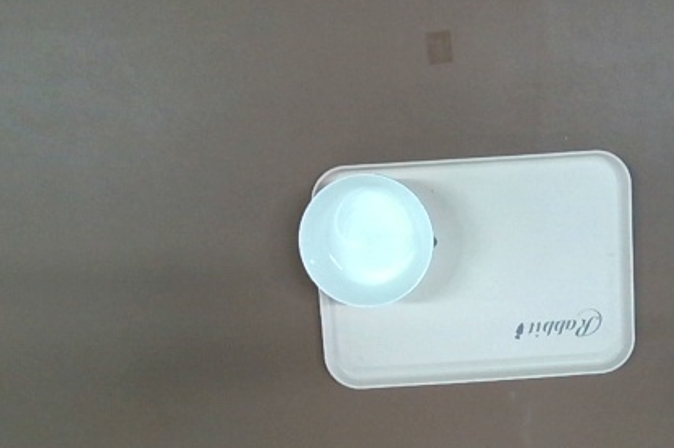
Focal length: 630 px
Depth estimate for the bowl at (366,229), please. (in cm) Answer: ~59.1 centimetres
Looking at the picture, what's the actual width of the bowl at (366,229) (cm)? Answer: ~11.8 centimetres
